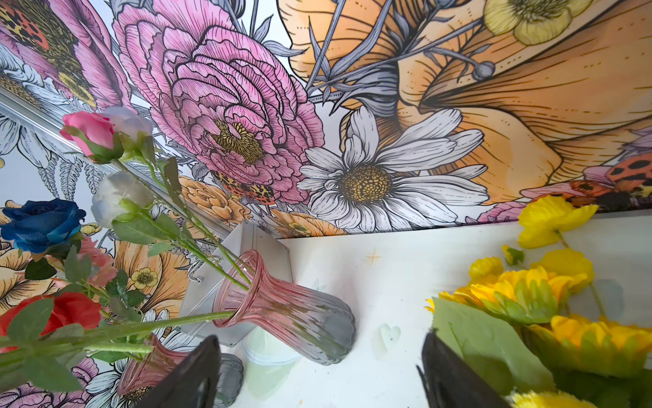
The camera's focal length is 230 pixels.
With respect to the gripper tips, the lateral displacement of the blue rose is 342 millimetres to the left.
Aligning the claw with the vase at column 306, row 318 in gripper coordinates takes 21 millimetres to the left and 188 millimetres down.
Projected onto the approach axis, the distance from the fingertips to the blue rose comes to 198 millimetres.
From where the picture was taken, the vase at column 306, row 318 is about 333 millimetres away.
